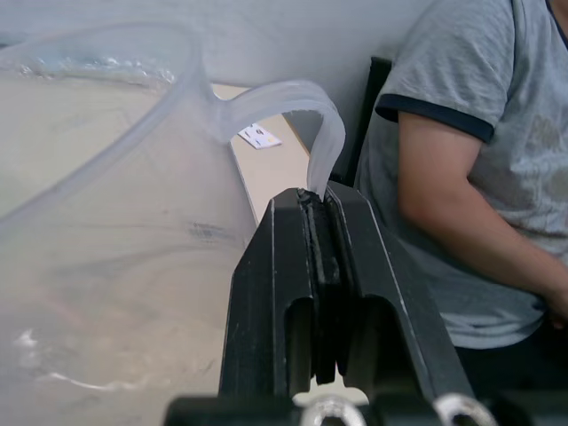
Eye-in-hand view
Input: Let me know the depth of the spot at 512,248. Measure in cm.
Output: Estimated at 47.0 centimeters.
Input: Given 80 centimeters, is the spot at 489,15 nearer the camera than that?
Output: yep
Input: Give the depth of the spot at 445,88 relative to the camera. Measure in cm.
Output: 45.4 centimeters, roughly.
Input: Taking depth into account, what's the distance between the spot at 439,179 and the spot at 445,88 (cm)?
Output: approx 12.0 centimeters
